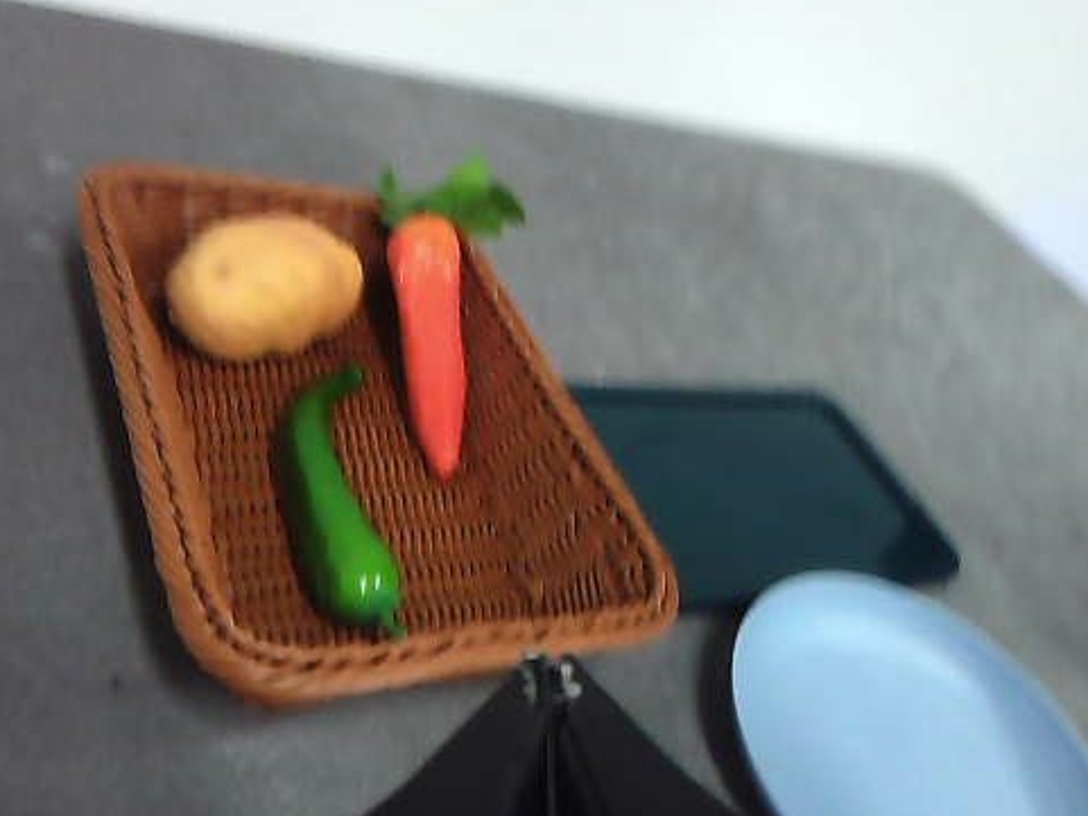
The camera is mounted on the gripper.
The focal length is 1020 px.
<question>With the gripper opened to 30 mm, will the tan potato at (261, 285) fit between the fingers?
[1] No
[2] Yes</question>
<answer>1</answer>
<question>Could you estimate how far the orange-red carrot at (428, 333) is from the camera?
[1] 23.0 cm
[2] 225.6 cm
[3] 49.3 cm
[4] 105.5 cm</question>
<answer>3</answer>
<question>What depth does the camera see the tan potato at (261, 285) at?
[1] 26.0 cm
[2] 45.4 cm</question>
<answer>2</answer>
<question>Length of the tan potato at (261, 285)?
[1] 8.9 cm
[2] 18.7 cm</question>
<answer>1</answer>
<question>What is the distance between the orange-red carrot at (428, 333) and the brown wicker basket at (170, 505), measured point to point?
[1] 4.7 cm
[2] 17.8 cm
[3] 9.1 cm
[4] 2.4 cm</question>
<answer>2</answer>
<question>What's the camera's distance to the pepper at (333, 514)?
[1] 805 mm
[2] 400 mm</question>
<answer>2</answer>
